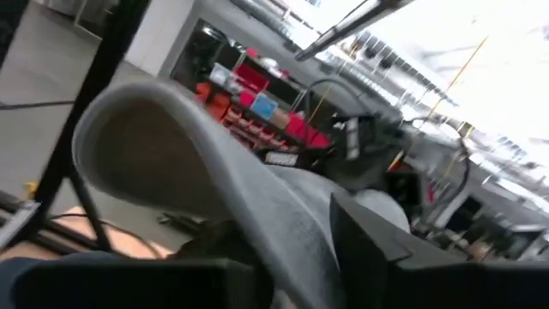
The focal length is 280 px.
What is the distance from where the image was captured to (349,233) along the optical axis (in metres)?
0.081

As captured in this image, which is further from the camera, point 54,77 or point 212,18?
point 212,18

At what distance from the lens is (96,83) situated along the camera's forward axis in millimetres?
574

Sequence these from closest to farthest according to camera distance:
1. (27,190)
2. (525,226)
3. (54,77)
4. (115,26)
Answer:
(115,26)
(27,190)
(54,77)
(525,226)

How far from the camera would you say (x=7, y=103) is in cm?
258.8

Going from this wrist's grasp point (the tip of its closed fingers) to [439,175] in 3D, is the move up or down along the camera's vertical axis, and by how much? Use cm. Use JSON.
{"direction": "down", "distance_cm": 34.5}

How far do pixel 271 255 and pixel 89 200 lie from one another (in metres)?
0.727

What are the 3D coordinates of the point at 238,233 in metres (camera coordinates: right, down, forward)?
(-0.009, 0.020, 0.070)

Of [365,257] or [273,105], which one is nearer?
[365,257]

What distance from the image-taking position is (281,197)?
88 mm

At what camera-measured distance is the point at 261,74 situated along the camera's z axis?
14.414 feet

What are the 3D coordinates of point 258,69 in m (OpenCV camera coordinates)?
(-0.278, -1.380, 4.401)

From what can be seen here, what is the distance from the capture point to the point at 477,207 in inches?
195.93

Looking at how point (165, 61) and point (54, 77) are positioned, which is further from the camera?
point (165, 61)

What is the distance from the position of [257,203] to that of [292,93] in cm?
444.3

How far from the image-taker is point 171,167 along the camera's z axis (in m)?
0.110

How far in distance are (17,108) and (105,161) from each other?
3557 mm

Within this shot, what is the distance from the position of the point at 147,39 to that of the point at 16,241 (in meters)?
6.005

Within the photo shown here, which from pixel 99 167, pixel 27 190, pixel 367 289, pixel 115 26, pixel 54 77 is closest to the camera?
pixel 367 289

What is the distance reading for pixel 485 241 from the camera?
16.371ft

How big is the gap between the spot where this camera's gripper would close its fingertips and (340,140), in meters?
0.247

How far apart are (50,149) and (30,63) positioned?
2086mm

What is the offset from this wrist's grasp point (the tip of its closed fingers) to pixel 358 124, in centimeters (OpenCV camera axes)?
(8.9, -5.8, 22.4)

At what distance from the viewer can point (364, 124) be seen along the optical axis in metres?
0.336

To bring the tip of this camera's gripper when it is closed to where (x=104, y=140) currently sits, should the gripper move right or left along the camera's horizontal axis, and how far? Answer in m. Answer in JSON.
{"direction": "left", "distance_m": 0.073}

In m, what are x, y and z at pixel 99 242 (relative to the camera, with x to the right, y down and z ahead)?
(-0.431, 0.211, 0.667)

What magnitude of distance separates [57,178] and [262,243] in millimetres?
741
